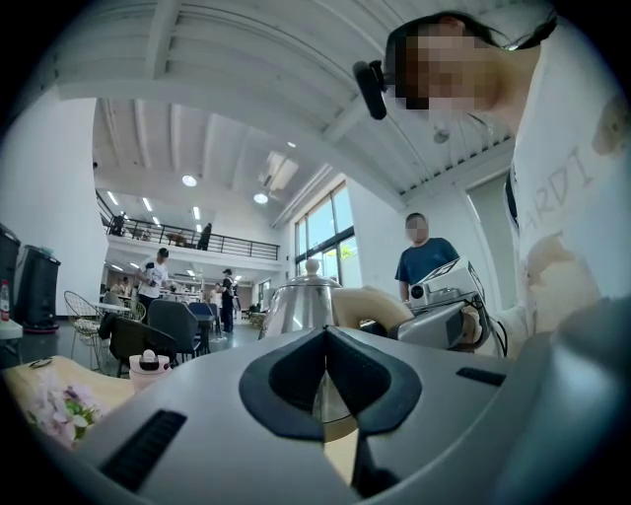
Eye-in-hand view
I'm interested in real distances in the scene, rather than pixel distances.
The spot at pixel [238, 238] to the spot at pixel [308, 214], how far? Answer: ~3.08 m
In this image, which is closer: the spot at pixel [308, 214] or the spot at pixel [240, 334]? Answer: The spot at pixel [240, 334]
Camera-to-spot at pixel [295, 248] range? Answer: ~6.47 m
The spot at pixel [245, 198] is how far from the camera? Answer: ~6.10 m
